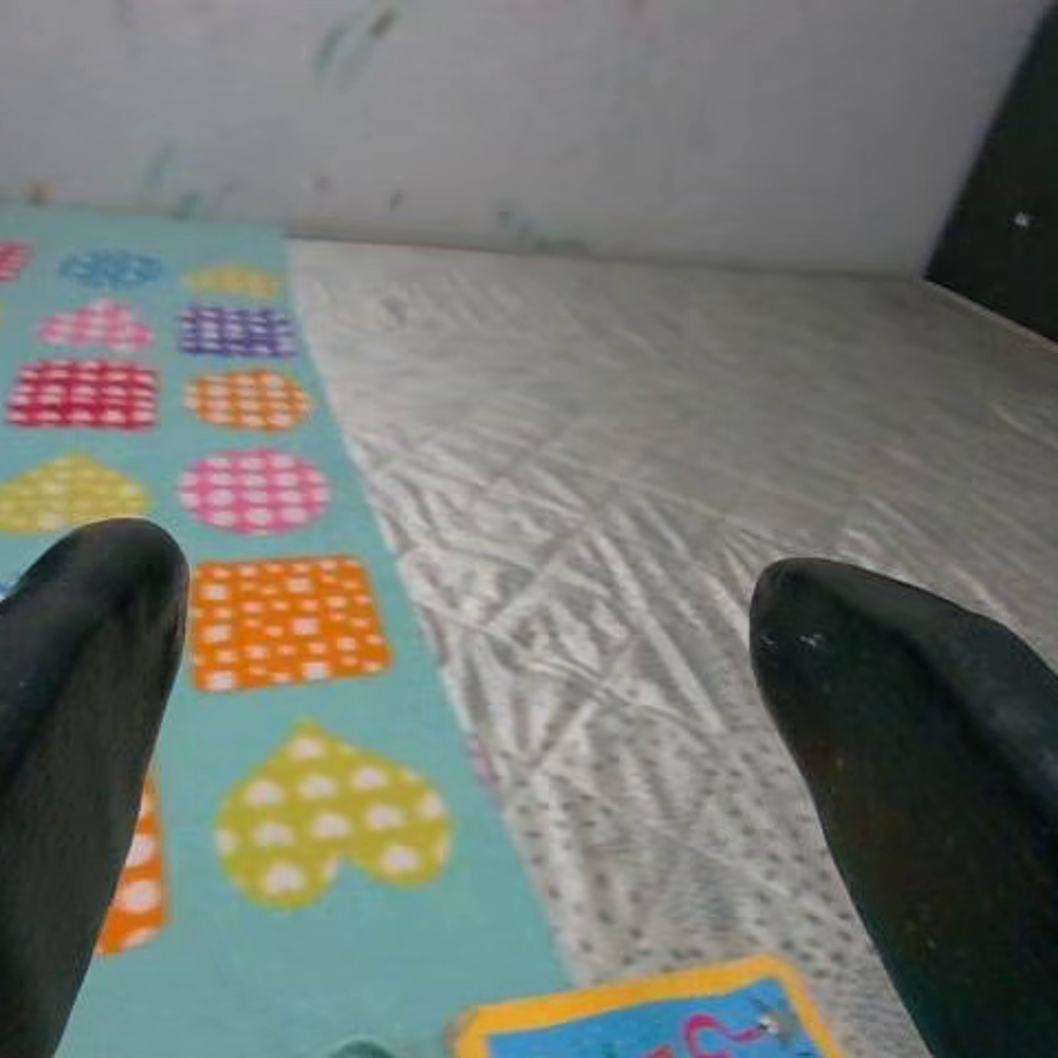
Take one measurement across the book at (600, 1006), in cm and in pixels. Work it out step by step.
True size ≈ 16.4 cm
Endpoints: (483, 1006), (814, 1006)
Size in pixels = 814 - 483 = 331 px
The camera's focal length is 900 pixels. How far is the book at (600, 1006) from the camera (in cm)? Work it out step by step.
Depth = focal length × true size / size in pixels = 900 × 16.4 / 331 = 44.6 cm
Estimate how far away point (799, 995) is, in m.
0.439
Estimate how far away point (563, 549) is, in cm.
75.3
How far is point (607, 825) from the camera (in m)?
0.518
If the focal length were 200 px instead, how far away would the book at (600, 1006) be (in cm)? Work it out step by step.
Depth = focal length × true size / size in pixels = 200 × 16.4 / 331 = 9.9 cm
